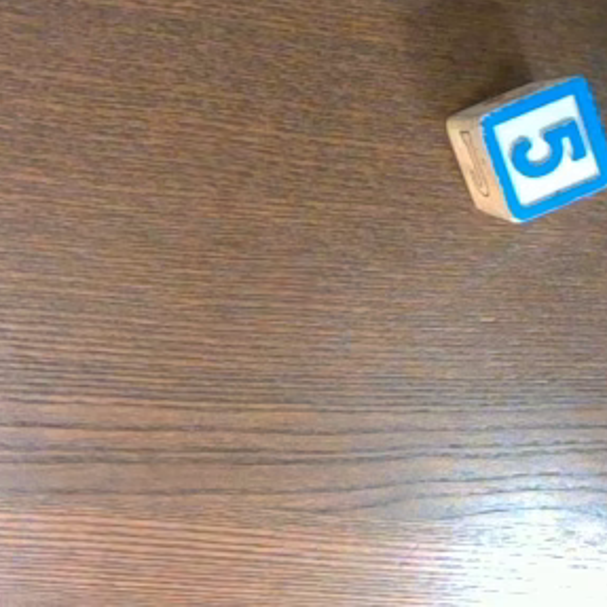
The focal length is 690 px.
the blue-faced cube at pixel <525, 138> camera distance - 18 cm
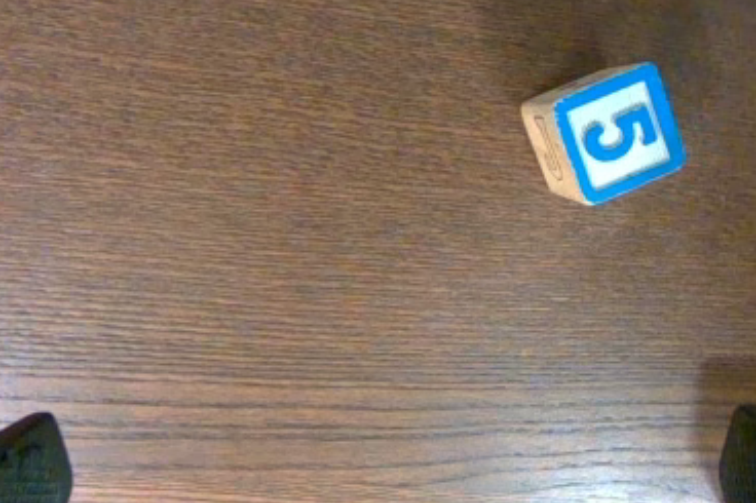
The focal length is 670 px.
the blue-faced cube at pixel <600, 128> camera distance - 18 cm
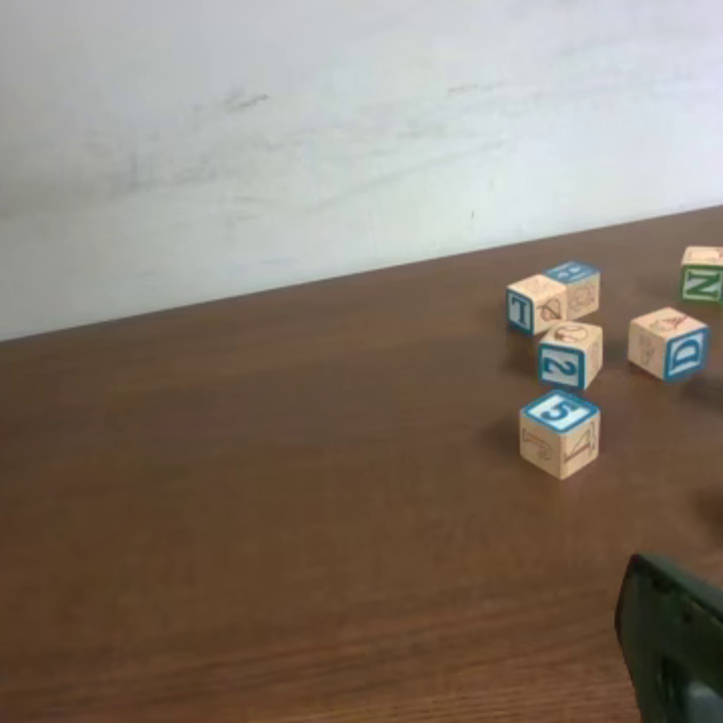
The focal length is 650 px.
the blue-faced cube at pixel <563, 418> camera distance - 34 cm
